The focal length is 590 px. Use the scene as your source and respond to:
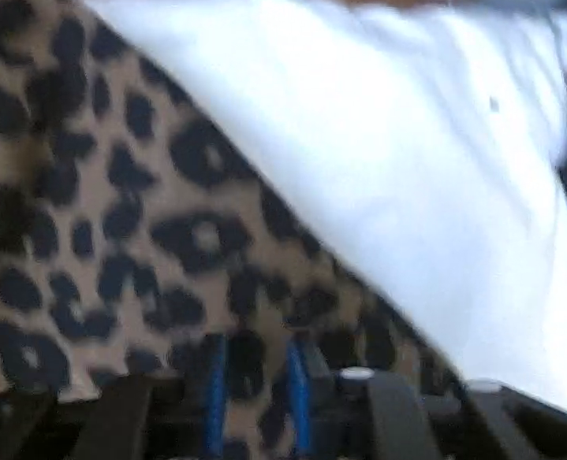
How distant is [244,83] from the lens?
200 mm

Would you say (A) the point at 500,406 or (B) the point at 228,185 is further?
(B) the point at 228,185

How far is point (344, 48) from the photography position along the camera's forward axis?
0.704 ft

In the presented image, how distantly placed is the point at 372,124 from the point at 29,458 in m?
0.172

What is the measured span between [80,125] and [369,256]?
0.106 meters

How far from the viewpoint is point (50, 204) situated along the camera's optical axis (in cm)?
15.9

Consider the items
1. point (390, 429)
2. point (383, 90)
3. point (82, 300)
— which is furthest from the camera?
point (383, 90)

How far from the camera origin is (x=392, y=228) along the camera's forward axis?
0.685 ft

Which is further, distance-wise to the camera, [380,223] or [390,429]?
[380,223]

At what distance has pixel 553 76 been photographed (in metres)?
0.241

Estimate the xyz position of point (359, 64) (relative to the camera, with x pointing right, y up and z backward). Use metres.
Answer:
(0.029, 0.062, -0.215)

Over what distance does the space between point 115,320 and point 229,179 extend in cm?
5.2

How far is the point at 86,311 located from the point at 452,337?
13.0 centimetres

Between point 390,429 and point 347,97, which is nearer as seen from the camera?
point 390,429

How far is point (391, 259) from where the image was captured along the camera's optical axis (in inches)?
8.13

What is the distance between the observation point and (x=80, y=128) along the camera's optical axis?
160mm

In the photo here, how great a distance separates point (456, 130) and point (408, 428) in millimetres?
166

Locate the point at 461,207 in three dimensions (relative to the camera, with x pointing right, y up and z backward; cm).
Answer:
(6.9, 0.8, -21.9)

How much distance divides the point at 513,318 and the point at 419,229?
55mm

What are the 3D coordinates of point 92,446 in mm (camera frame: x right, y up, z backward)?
(-26, -30, -74)

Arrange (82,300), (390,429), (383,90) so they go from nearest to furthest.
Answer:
1. (390,429)
2. (82,300)
3. (383,90)

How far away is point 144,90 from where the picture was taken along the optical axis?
0.164m

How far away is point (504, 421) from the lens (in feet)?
0.264
